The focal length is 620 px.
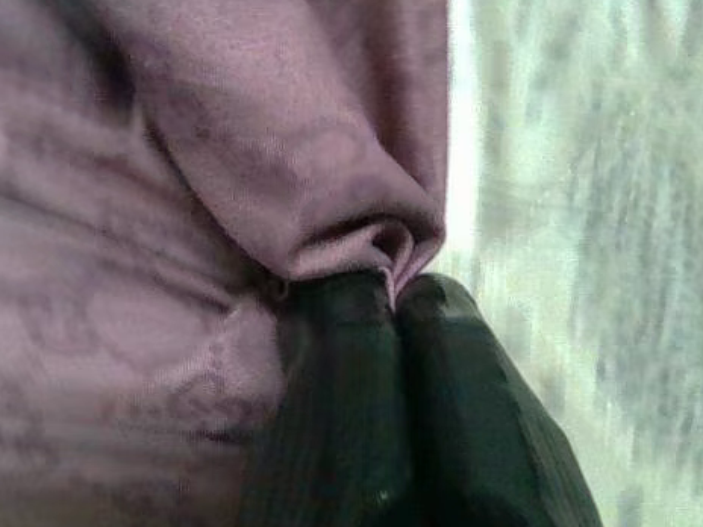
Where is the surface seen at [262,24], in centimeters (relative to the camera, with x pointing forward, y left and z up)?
(8.5, 1.2, 3.3)

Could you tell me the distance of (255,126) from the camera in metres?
0.084

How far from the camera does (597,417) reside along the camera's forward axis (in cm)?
14.3

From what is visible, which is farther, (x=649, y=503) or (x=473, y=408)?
(x=649, y=503)

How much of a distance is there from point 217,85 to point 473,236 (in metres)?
0.074

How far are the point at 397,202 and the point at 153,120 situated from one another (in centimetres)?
3.7

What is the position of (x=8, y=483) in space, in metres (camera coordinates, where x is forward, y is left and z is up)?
(0.072, 0.041, -0.027)

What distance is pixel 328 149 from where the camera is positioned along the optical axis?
0.285ft

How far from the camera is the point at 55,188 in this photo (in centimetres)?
8.3

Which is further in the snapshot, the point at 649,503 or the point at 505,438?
the point at 649,503

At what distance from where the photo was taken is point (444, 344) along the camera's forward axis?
7.2 centimetres

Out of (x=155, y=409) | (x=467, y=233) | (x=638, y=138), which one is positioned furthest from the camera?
(x=638, y=138)

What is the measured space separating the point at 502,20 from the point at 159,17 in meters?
0.121

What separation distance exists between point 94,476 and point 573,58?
0.168 meters

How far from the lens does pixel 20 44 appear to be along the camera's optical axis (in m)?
0.081

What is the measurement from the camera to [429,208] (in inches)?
3.96

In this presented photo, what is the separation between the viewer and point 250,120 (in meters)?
0.084

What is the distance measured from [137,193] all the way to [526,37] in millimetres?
132

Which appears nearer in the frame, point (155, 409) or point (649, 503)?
point (155, 409)

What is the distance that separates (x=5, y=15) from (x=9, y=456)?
57mm

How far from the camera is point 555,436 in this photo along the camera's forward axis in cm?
6.4

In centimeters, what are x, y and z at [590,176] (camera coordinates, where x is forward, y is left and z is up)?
(16.8, -6.5, 2.3)

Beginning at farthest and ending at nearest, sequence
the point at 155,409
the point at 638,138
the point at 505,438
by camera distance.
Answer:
the point at 638,138 > the point at 155,409 > the point at 505,438
